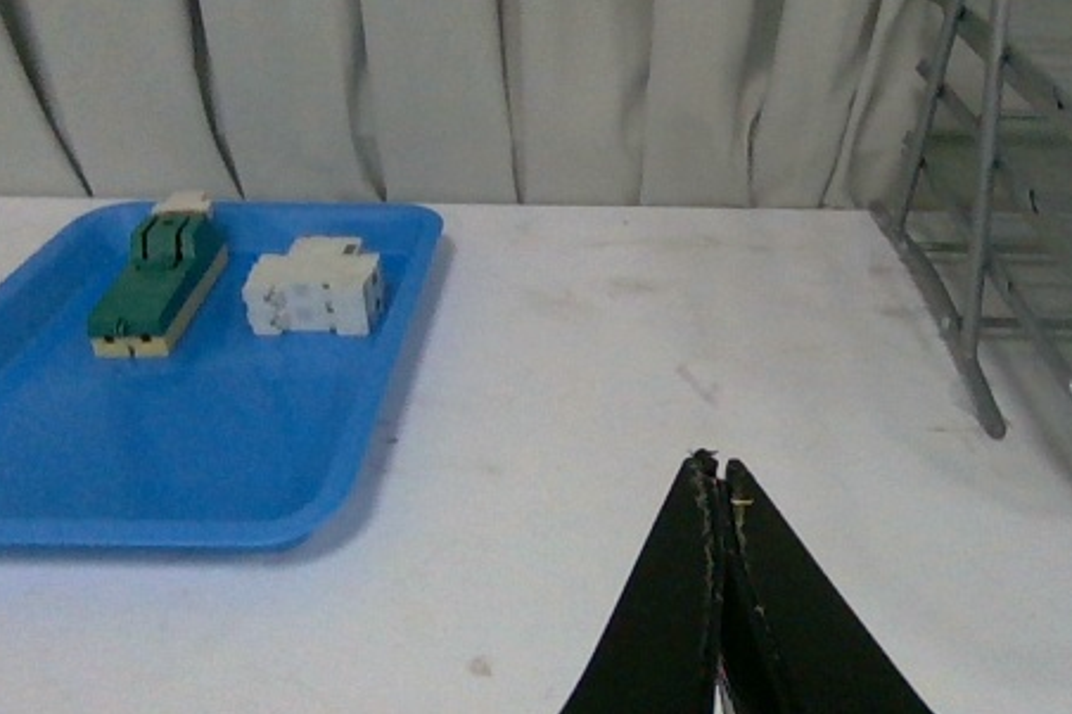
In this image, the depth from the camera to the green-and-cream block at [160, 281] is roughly 58.5 cm.
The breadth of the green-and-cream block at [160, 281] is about 5.5 cm.
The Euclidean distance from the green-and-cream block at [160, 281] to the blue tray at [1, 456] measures 13.7 cm.
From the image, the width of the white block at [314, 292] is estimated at 8.1 cm.
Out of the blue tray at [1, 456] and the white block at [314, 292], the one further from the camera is the white block.
